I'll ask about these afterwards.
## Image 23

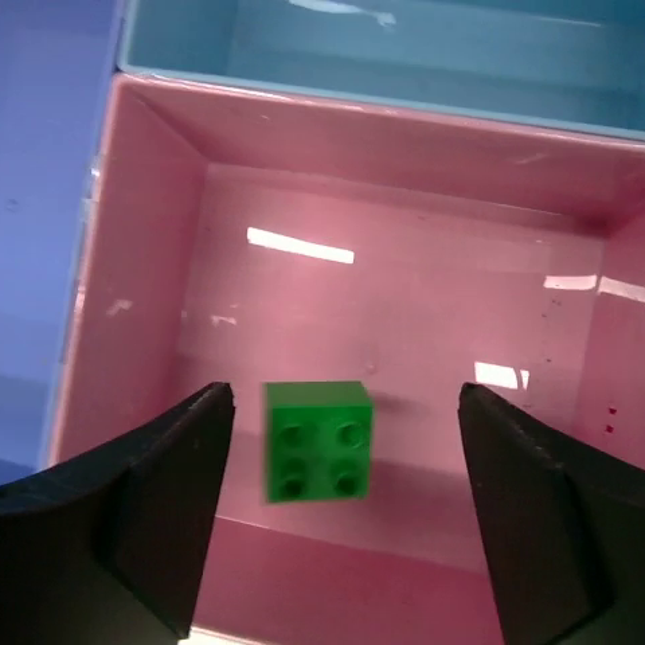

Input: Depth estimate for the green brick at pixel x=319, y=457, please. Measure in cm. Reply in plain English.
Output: 18.1 cm, roughly.
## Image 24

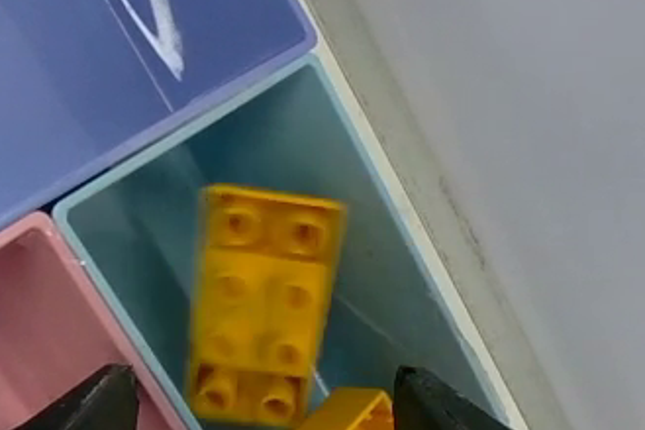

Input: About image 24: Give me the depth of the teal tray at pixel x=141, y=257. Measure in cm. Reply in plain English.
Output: That's 22.3 cm.
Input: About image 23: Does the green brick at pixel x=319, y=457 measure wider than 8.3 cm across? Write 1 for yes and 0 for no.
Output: 0
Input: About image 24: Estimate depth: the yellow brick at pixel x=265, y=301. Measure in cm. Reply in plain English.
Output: 17.8 cm from the camera.
